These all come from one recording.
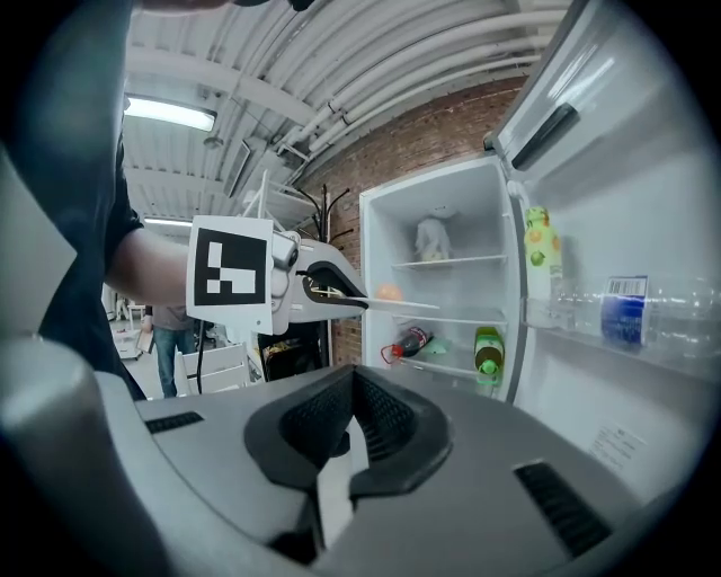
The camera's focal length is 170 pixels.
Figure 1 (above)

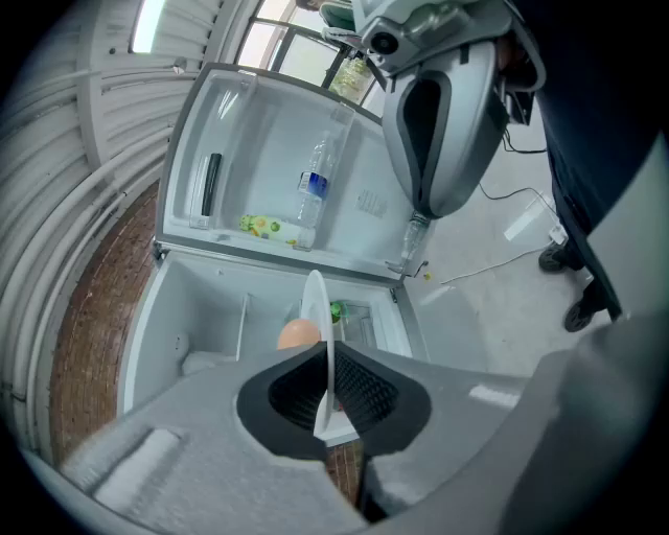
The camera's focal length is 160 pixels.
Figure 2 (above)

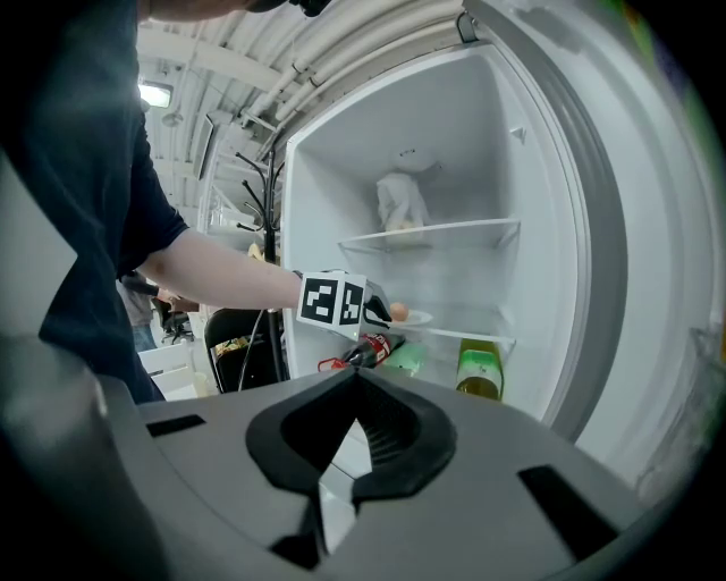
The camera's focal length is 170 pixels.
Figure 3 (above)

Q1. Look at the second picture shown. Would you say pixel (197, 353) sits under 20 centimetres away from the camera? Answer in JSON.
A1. {"estimate": false}

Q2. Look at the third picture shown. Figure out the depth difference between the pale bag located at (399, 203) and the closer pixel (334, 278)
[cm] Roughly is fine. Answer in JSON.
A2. {"estimate_cm": 24}

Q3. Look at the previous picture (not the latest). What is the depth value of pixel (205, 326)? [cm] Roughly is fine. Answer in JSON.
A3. {"estimate_cm": 58}

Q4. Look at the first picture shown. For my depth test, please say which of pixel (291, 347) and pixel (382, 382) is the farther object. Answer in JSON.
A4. {"estimate": "pixel (291, 347)"}

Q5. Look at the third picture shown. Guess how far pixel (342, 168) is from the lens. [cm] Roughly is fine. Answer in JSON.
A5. {"estimate_cm": 43}

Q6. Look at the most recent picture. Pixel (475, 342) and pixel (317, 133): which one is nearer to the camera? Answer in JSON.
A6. {"estimate": "pixel (317, 133)"}

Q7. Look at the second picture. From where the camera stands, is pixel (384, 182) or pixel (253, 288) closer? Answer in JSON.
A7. {"estimate": "pixel (384, 182)"}

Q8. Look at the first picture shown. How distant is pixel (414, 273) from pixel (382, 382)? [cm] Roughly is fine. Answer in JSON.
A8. {"estimate_cm": 81}

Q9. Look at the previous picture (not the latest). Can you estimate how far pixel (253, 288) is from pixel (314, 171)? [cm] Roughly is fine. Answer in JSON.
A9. {"estimate_cm": 42}

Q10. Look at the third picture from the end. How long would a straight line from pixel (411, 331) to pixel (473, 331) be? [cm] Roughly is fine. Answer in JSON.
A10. {"estimate_cm": 31}

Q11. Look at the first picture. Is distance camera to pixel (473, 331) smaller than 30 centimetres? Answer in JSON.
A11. {"estimate": false}

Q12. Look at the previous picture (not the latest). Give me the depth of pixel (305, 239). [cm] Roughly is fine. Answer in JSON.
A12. {"estimate_cm": 36}

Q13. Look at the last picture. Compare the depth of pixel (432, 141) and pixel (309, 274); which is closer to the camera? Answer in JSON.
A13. {"estimate": "pixel (309, 274)"}

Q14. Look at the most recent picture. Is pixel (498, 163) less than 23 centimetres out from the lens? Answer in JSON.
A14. {"estimate": false}

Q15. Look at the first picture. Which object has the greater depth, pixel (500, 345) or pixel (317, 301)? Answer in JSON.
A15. {"estimate": "pixel (500, 345)"}

